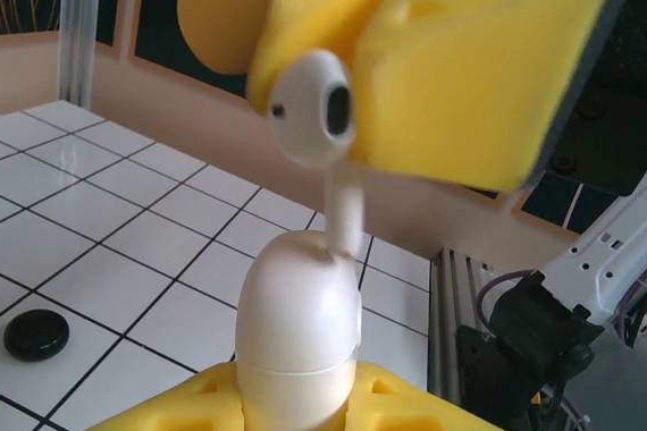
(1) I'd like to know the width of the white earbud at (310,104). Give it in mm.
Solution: 11 mm
